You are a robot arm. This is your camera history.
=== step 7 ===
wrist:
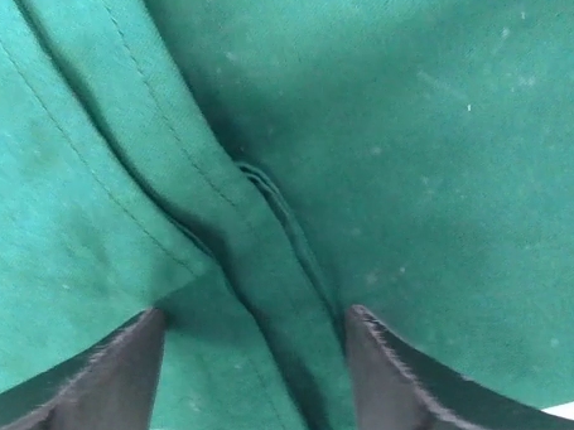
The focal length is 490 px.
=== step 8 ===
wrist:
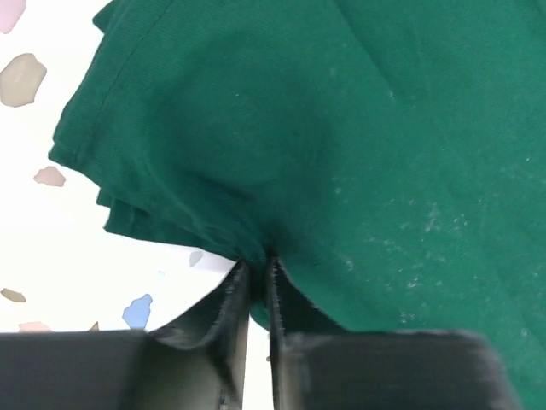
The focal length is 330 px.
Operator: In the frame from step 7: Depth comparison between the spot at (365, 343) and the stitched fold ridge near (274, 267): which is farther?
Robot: the stitched fold ridge near (274, 267)
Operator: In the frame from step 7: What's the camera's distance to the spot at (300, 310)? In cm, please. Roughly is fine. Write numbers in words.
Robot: fifteen centimetres
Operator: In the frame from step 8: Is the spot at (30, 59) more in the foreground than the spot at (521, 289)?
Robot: yes
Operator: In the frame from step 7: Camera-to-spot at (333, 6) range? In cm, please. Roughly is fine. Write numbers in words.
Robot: thirteen centimetres
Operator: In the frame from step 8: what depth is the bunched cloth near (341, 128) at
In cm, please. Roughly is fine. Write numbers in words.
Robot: thirteen centimetres
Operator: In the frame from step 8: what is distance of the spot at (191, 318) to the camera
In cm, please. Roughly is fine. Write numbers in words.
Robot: eight centimetres
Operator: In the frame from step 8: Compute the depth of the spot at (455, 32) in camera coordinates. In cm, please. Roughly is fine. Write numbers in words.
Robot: twelve centimetres
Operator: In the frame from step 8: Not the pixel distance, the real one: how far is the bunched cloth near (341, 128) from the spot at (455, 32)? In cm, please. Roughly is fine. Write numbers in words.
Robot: six centimetres
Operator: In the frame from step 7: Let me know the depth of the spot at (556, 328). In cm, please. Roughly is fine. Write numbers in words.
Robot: fourteen centimetres
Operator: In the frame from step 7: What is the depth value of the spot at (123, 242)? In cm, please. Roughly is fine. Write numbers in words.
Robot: fifteen centimetres
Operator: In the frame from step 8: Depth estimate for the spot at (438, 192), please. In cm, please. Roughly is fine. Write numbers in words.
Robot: fourteen centimetres
